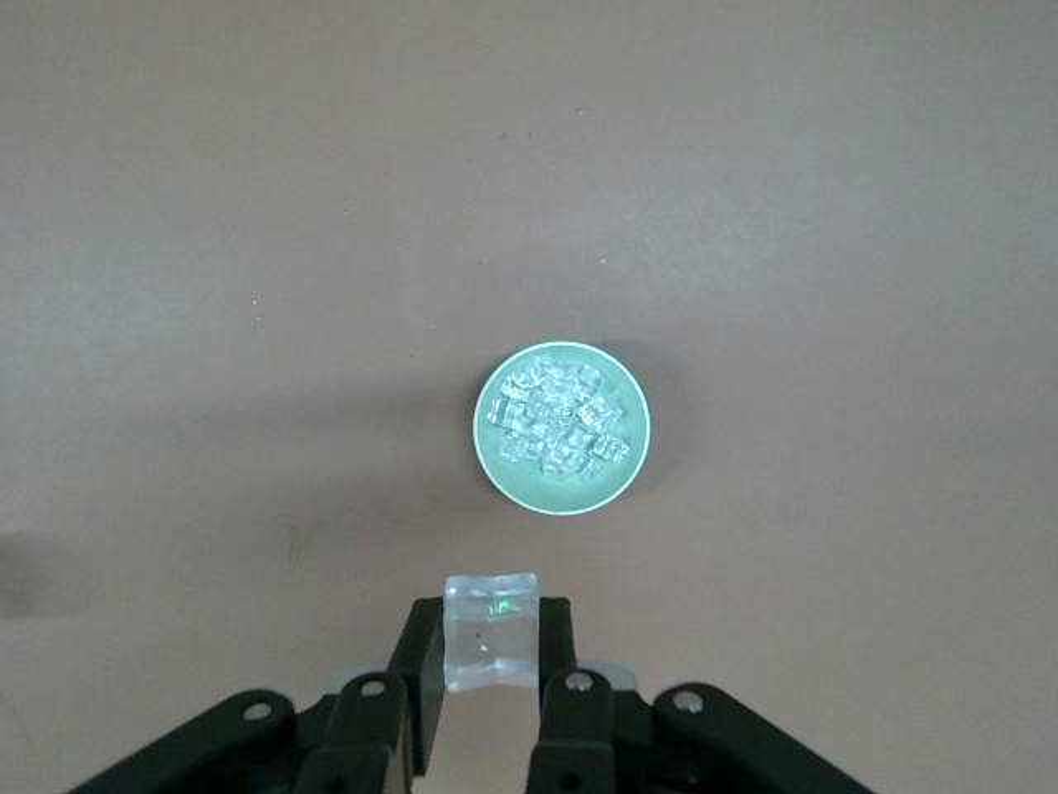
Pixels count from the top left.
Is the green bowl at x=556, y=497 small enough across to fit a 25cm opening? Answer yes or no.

yes

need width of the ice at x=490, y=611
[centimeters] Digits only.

2.1

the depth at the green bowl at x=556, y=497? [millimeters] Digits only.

516

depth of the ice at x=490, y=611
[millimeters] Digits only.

145

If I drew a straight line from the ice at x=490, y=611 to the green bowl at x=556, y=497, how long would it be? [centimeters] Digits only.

37.4

